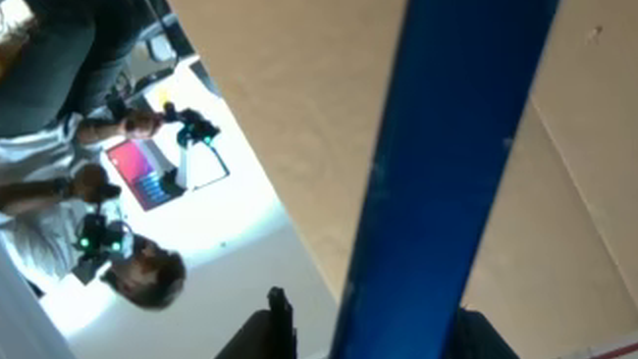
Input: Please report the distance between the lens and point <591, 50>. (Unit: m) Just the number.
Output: 0.792
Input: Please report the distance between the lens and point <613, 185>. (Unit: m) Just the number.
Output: 0.837
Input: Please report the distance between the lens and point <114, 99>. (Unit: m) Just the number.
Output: 2.371
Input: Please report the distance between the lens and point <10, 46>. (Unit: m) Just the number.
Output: 1.853
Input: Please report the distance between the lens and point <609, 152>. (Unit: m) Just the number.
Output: 0.825
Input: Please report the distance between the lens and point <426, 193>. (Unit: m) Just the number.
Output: 0.071
